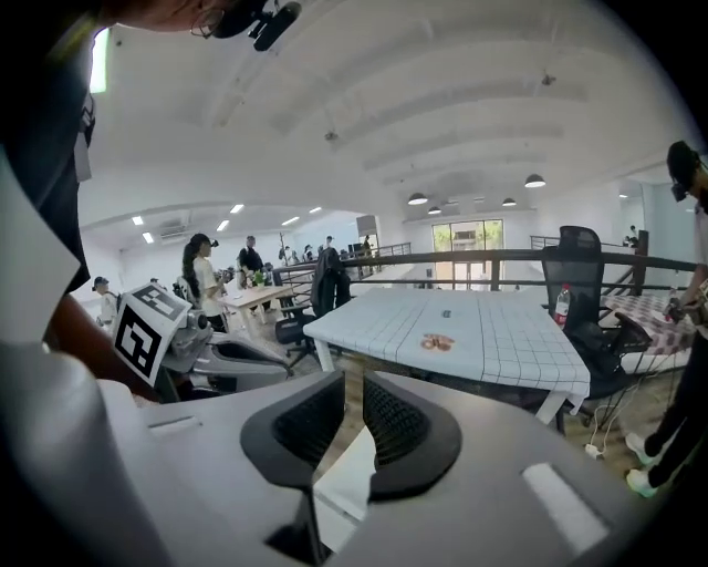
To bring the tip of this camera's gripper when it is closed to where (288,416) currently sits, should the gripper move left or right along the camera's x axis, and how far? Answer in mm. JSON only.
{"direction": "left", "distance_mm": 22}

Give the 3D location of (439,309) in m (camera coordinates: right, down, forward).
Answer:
(0.467, 0.119, 0.840)

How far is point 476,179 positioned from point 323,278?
5890 mm

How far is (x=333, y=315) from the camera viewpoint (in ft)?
3.33

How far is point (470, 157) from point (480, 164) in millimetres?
486

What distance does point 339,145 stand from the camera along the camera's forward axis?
9.943ft

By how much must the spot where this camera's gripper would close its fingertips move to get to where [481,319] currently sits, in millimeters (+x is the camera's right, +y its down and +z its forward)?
(601, 95, 549)

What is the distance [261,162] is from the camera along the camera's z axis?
2197mm

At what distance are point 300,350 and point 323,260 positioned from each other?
3.374ft

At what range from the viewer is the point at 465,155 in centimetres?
314.2

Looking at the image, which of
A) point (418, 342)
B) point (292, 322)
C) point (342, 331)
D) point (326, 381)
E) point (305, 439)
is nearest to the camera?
point (305, 439)

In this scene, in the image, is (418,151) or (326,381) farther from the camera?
(418,151)

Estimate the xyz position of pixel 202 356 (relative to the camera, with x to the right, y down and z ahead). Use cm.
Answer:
(-15.4, 7.0, 13.0)

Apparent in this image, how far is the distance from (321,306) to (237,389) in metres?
1.44

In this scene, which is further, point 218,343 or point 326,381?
point 218,343

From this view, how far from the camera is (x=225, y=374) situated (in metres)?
0.12

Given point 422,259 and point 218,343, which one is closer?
point 218,343

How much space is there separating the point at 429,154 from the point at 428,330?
4.68 meters

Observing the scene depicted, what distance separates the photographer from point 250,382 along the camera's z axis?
0.457ft

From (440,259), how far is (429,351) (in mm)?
883

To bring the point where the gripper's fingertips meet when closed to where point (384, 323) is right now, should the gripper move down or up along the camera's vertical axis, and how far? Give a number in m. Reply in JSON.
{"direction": "down", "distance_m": 0.126}

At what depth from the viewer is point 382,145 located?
3103 millimetres

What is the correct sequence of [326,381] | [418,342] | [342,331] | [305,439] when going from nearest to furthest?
[305,439] < [326,381] < [418,342] < [342,331]

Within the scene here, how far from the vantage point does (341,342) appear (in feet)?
2.43

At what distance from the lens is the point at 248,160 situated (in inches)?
79.39

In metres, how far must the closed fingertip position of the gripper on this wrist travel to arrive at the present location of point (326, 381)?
0.02

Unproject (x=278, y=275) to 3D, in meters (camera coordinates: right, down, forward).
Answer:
(-1.238, -0.203, 2.624)
